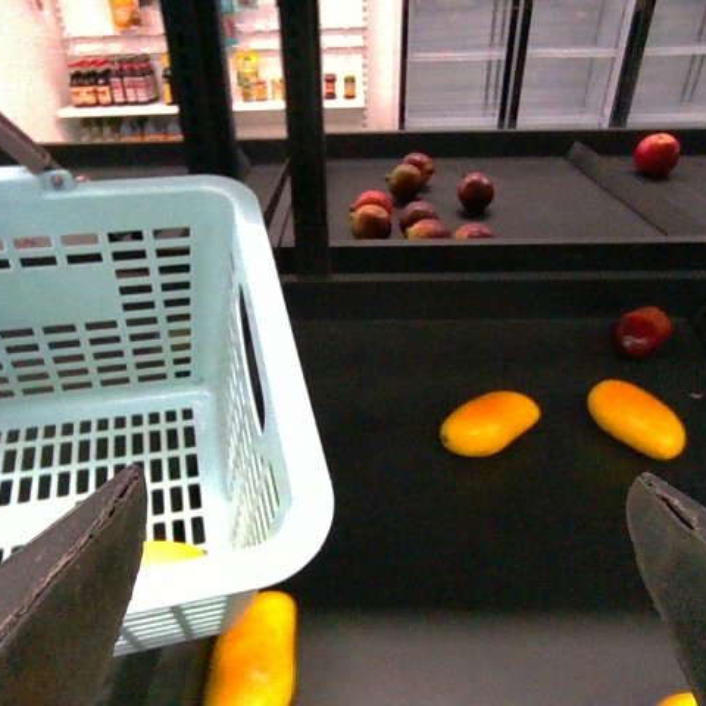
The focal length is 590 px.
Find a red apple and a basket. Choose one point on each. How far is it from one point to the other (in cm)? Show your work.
Red apple: pixel (643, 328), depth ≈ 77.7 cm
Basket: pixel (264, 441), depth ≈ 29.4 cm
Offset in the image plane ≈ 45.1 cm
Depth offset = 77.7 - 29.4 = 48.3 cm
Total distance = √(offset in the image plane² + depth offset²) = √(45.1² + 48.3²) = 66.1 cm
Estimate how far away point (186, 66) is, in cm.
43.2
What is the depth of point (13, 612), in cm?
6.6
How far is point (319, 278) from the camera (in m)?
0.678
